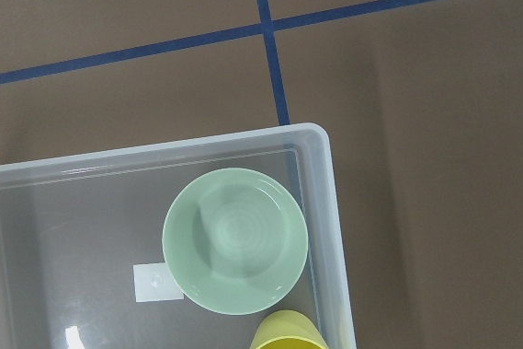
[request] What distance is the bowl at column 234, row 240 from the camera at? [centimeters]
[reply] 38.8
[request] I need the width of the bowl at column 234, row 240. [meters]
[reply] 0.127
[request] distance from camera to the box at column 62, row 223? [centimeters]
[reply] 40.1
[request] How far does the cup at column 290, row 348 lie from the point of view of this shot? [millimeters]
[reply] 371
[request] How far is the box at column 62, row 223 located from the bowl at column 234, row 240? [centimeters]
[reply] 16.2
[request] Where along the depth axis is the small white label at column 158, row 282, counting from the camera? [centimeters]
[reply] 39.7
